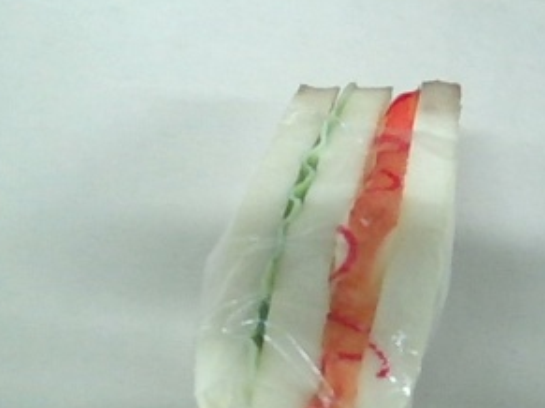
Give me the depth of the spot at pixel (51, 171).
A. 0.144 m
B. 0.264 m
B
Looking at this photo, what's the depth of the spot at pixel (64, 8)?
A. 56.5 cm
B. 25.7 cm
B
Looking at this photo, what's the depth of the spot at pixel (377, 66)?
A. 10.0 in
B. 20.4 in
A
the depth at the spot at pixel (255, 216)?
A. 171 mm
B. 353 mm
A
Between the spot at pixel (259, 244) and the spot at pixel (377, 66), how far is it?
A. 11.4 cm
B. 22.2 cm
A
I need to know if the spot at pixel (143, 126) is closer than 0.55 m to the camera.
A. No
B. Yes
B
